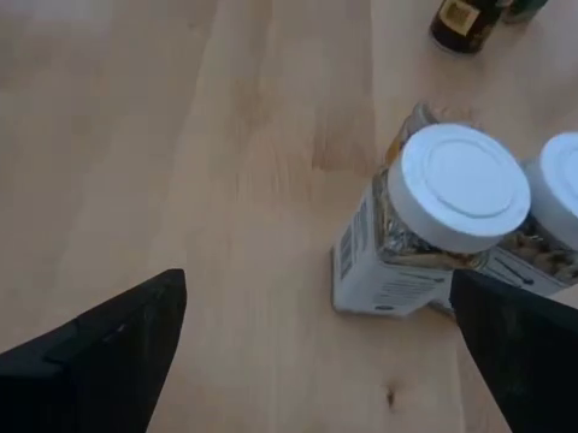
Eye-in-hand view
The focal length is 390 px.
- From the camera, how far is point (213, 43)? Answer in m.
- 0.293 m
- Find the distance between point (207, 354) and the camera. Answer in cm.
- 18.9 cm
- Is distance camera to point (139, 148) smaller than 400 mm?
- yep
